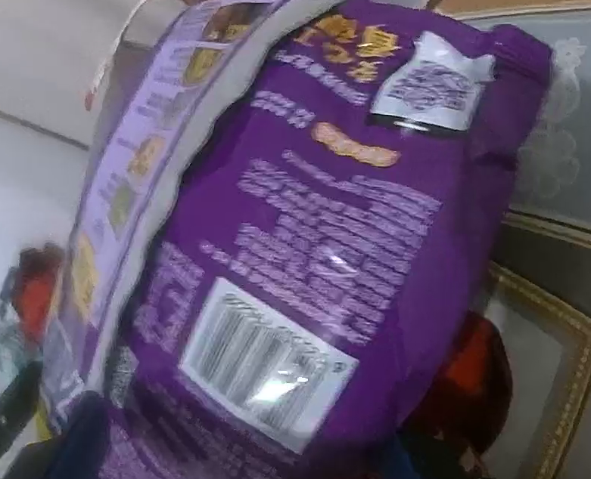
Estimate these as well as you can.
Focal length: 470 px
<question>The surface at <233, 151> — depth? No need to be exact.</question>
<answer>11 cm.</answer>
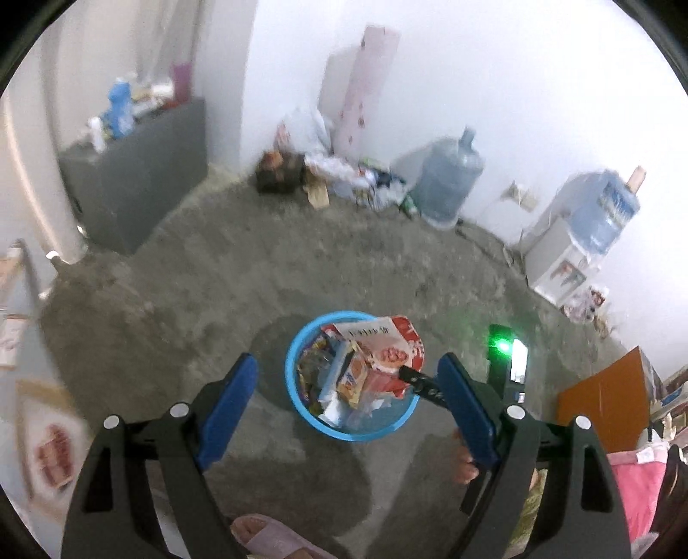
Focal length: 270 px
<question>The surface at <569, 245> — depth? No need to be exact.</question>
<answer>87 cm.</answer>
